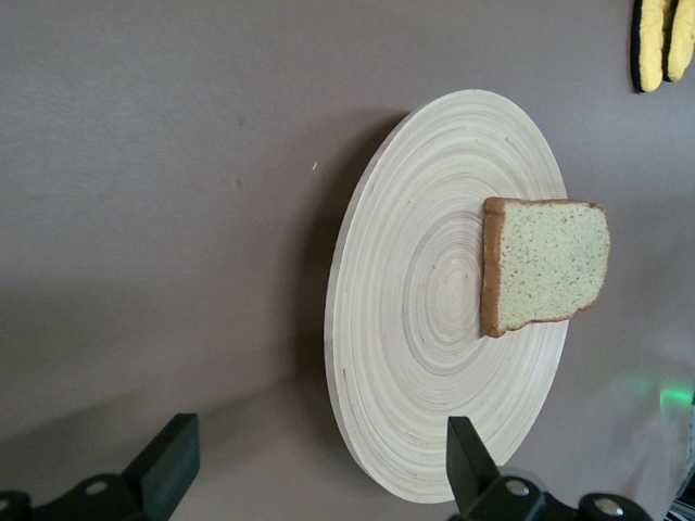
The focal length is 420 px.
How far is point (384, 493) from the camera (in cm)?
32.2
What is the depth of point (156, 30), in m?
0.188
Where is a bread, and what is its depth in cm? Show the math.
Position in the image: (546, 249)
Endpoints: (543, 320), (547, 199)
Apparent size = √((547 - 543)² + (320 - 199)²) = 121 px
Physical size ≈ 10.5 cm
Depth = focal length × physical size / apparent size = 420 × 10.5 / 121 = 36.4 cm
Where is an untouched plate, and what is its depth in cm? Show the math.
Position in the image: (411, 364)
Endpoints: (445, 96), (445, 499)
Apparent size = 499 - 96 = 403 px
Physical size ≈ 27.9 cm
Depth = focal length × physical size / apparent size = 420 × 27.9 / 403 = 29.1 cm
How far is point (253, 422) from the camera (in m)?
0.239
